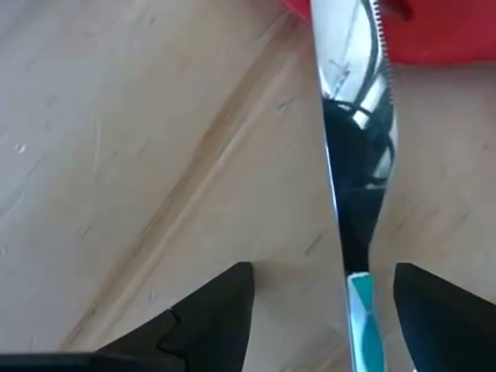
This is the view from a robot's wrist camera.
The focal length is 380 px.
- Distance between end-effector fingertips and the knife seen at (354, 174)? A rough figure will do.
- Distance is 4 centimetres.
